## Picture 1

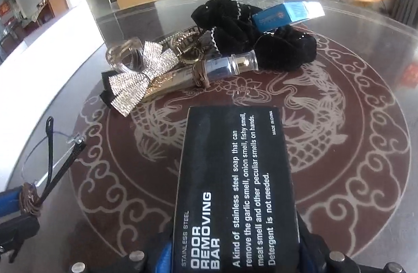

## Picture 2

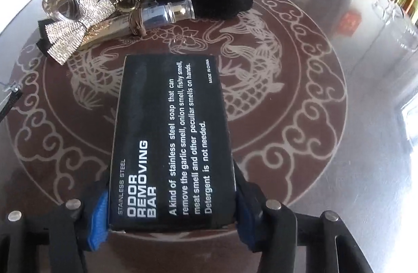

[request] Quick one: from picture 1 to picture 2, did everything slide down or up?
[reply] Up.
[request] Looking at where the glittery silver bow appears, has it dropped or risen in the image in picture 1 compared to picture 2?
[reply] Dropped.
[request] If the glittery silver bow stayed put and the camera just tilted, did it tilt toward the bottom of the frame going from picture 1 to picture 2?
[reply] Yes.
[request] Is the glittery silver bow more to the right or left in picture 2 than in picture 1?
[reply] Left.
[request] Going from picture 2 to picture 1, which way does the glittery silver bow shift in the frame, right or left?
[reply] Right.
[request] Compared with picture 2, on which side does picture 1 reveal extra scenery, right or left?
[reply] Left.
